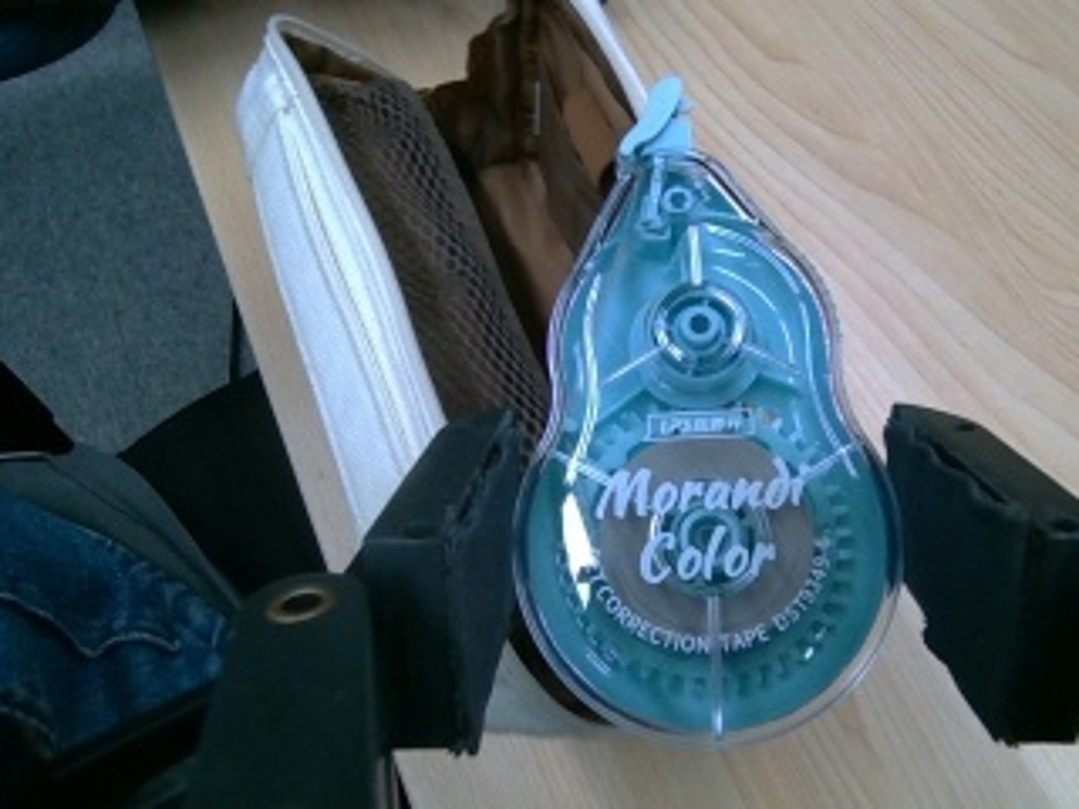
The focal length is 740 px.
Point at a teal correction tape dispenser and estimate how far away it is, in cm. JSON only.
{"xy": [706, 547], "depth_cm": 8.4}
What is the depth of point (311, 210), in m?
0.17
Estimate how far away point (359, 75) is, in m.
0.24
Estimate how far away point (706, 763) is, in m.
0.21
